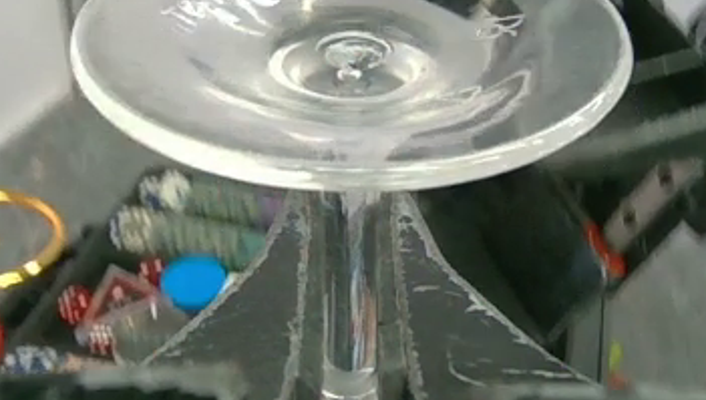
the spot at (427, 362) z distance from camera: 0.079 metres
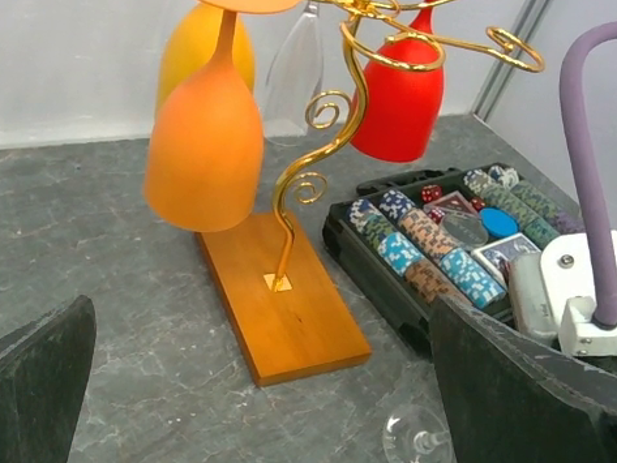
the spot at (159, 248) z distance from camera: 0.611 metres
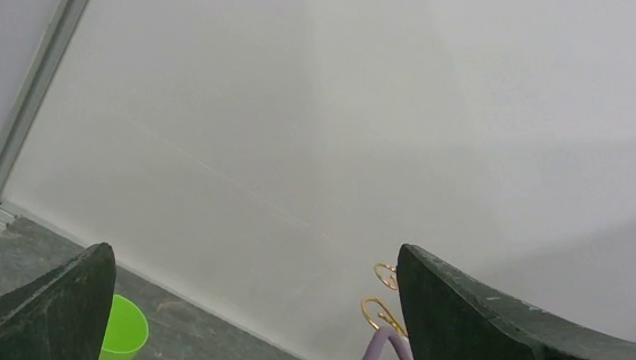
the spot at (453, 237) z distance from camera: 0.903 metres
